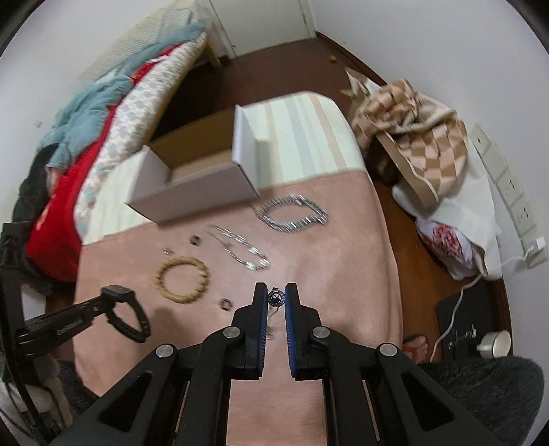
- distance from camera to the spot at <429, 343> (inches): 17.8
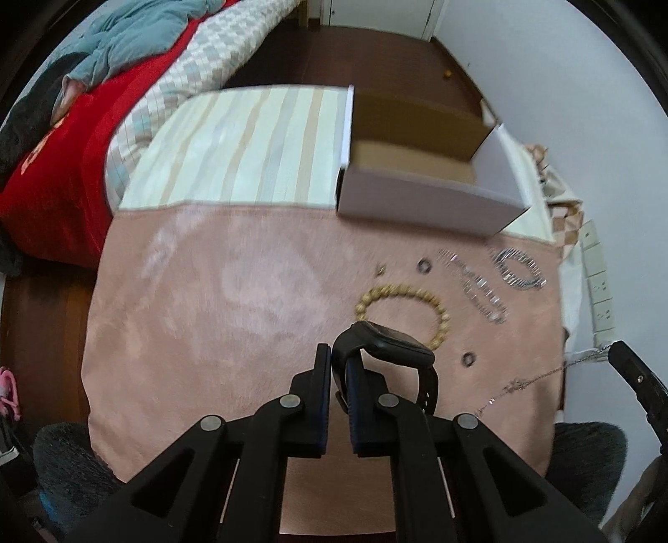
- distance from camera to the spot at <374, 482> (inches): 6.9
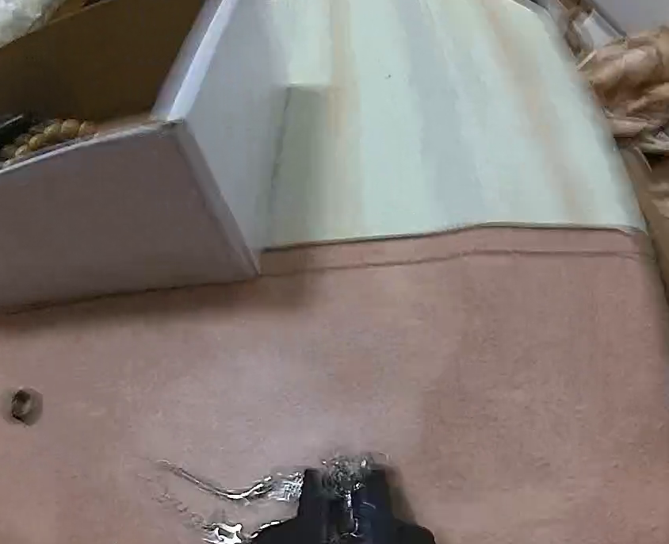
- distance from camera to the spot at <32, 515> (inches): 5.0
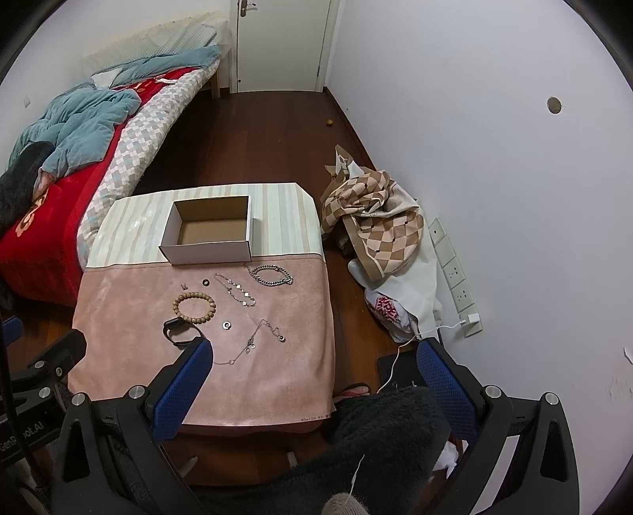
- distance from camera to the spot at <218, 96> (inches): 69.5
